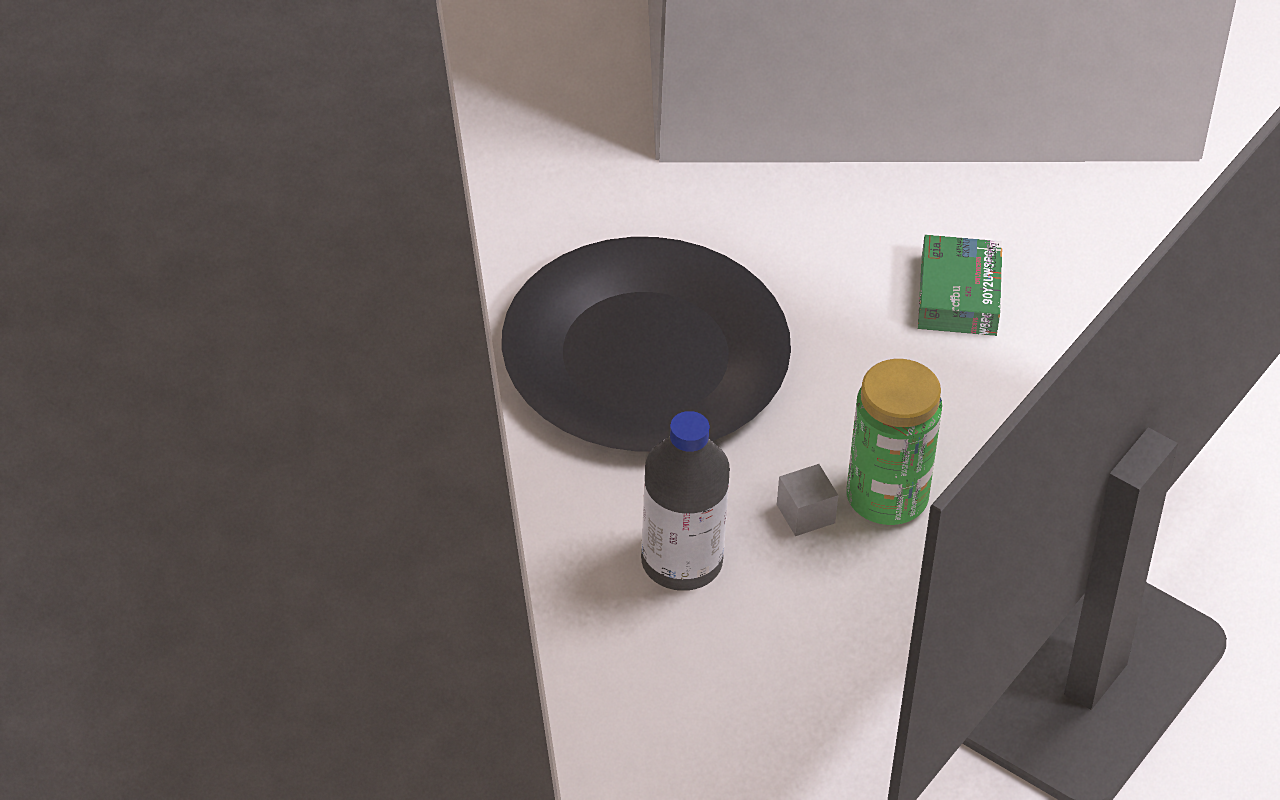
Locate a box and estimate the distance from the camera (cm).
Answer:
(960, 285), 288.8 cm

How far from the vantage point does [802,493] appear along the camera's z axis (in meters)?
2.722

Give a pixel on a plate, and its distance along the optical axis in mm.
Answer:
[645, 341], 2869 mm

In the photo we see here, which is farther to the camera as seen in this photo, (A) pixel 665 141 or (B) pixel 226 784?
(B) pixel 226 784

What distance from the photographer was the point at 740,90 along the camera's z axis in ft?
9.687

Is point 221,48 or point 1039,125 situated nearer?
point 1039,125

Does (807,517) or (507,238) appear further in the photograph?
(507,238)

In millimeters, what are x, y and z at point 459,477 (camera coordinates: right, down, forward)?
(-197, 84, 3666)

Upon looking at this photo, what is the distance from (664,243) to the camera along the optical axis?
292.6cm

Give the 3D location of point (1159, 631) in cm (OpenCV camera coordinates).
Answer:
(41.3, 18.4, 267.2)

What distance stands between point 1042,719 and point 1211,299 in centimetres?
37.9

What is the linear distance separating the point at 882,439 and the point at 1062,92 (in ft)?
1.520

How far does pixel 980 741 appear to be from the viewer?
2.597 m

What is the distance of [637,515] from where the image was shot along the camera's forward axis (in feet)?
9.018

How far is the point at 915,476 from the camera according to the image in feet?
8.863

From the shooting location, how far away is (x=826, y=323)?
9.495ft

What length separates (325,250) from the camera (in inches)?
152.90

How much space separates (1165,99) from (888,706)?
2.200ft

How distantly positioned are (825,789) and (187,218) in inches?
62.11
